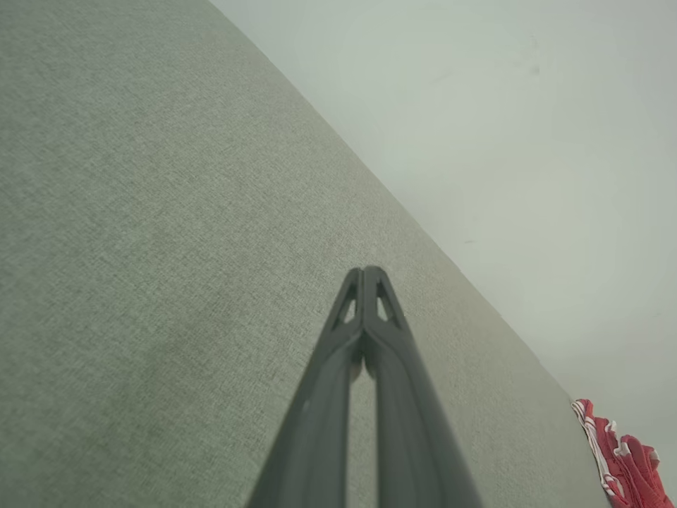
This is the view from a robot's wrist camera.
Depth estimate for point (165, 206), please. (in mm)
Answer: Its depth is about 199 mm.
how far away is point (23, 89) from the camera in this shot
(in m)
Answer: Estimated at 0.180 m.
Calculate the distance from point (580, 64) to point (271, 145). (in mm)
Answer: Close to 484 mm.
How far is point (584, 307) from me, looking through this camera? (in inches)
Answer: Close to 26.9 in.
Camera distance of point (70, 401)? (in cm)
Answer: 13.3 cm or so.
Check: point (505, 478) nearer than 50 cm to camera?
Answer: Yes
